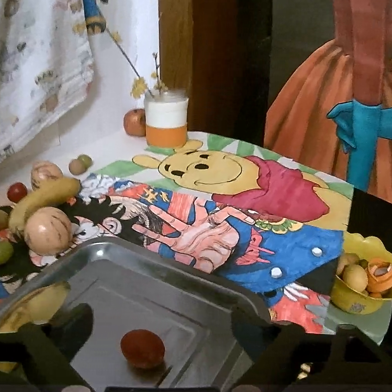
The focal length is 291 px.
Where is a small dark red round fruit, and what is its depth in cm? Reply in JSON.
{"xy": [142, 347], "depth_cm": 18.9}
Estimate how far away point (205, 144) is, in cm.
54.4
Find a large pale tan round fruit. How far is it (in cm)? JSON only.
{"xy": [47, 230], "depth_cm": 28.0}
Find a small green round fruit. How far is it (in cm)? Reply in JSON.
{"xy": [1, 251], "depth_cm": 28.5}
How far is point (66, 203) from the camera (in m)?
0.39
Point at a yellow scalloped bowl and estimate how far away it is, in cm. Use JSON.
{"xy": [352, 302], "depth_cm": 48.0}
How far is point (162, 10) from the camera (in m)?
0.46
